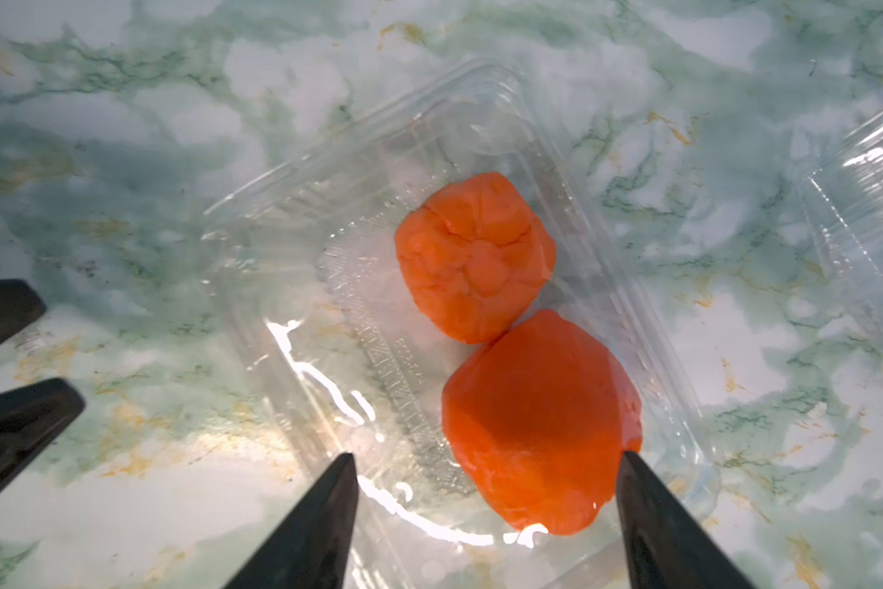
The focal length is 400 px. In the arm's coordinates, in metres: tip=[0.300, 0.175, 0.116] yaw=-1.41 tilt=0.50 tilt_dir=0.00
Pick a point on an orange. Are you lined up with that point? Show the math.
Orange: pixel (540, 399)
Where the gripper would land: (466, 406)
Error right in the picture ≈ 0.026 m
Error up in the picture ≈ 0.003 m
Picture right, in the arm's axes = (cos(yaw), sin(yaw)) = (cos(-1.41), sin(-1.41)) = (0.160, -0.987)
Picture up, in the arm's axes = (-sin(yaw), cos(yaw)) = (0.987, 0.160)
Move = error right × picture right + error up × picture up = 0.026 × (0.160, -0.987) + 0.003 × (0.987, 0.160) = (0.007, -0.025) m
New position = tip + move = (0.300, 0.175) + (0.007, -0.025) = (0.307, 0.150) m
Distance to move = √(0.007² + (-0.025)²) = 0.026 m
Lined up (within 0.02 m)? 0.026 ≥ 0.02, so no
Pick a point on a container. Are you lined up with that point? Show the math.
Container: pixel (348, 359)
Where the gripper would land: (466, 406)
Error right in the picture ≈ -0.055 m
Error up in the picture ≈ 0.001 m
Picture right, in the arm's axes = (cos(yaw), sin(yaw)) = (cos(-1.41), sin(-1.41)) = (0.160, -0.987)
Picture up, in the arm's axes = (-sin(yaw), cos(yaw)) = (0.987, 0.160)
Move = error right × picture right + error up × picture up = -0.055 × (0.160, -0.987) + 0.001 × (0.987, 0.160) = (-0.008, 0.054) m
New position = tip + move = (0.300, 0.175) + (-0.008, 0.054) = (0.292, 0.229) m
Distance to move = √((-0.008)² + 0.054²) = 0.055 m
Lined up (within 0.02 m)? 0.055 ≥ 0.02, so no
